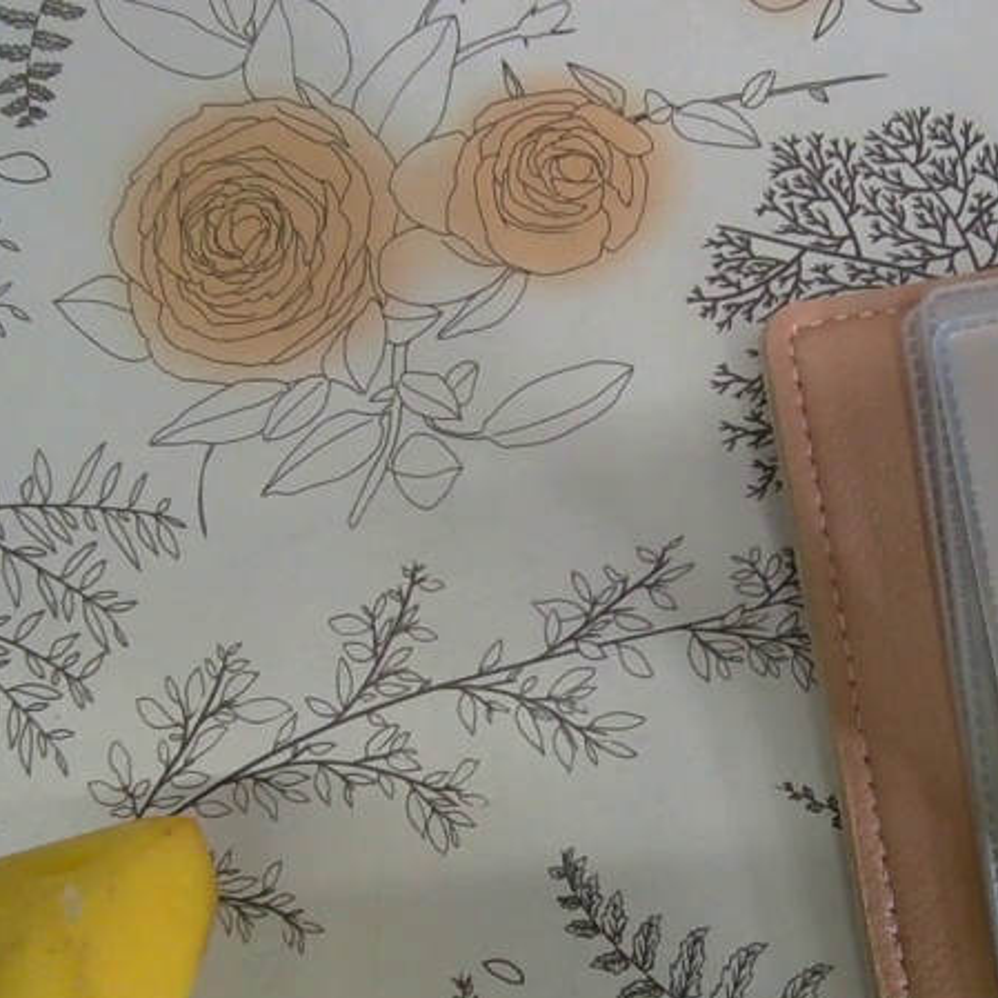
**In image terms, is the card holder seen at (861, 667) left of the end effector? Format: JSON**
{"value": false}

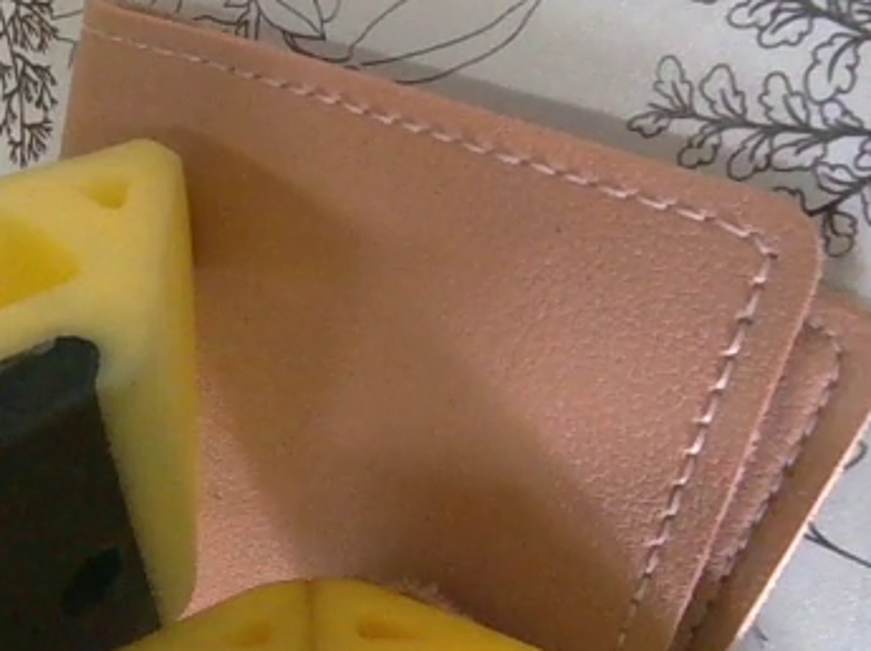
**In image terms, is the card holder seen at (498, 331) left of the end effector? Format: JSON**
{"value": false}

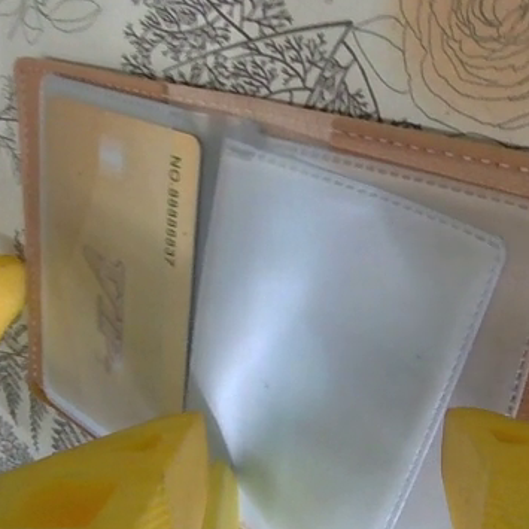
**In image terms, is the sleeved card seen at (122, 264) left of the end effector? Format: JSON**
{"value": true}

